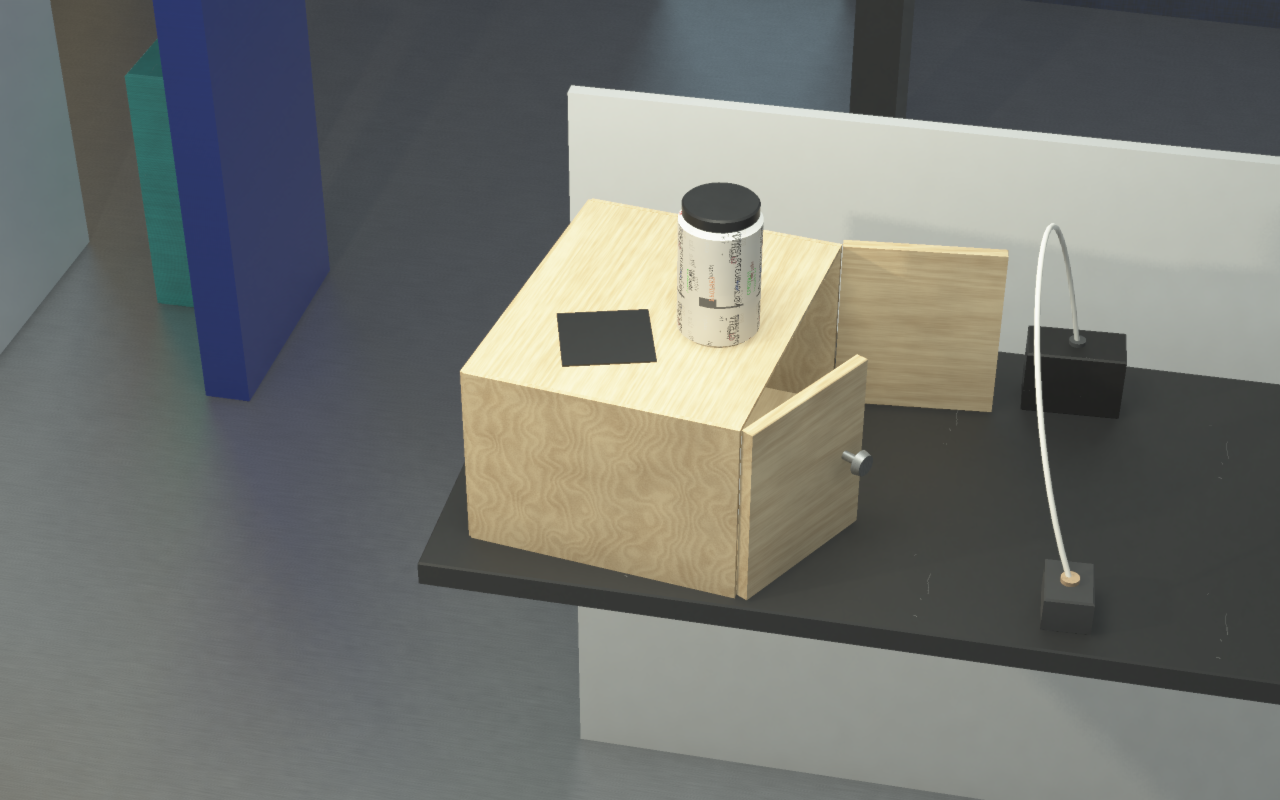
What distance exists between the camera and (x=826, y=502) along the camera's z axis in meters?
2.36

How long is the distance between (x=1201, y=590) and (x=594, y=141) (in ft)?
3.24

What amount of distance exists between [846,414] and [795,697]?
3.661ft

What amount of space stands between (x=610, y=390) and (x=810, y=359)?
392mm

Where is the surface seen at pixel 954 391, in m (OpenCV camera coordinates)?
(0.357, -0.010, 2.575)

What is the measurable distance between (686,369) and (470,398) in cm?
22.1

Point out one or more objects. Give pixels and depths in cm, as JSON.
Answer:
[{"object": "tile", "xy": [606, 338], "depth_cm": 232.8}]

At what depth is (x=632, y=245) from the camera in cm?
248.2

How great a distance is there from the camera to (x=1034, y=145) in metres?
2.75

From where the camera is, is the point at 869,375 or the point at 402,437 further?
the point at 402,437

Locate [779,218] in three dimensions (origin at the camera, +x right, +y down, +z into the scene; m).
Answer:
(0.178, -0.231, 2.885)

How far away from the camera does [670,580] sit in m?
2.34

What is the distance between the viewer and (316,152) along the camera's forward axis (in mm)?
4416

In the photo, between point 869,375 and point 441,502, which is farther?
point 441,502

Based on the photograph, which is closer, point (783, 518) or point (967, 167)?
point (783, 518)

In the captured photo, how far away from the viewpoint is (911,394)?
2.58 metres

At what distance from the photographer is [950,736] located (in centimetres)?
332.7

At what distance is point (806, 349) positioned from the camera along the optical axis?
2571 millimetres
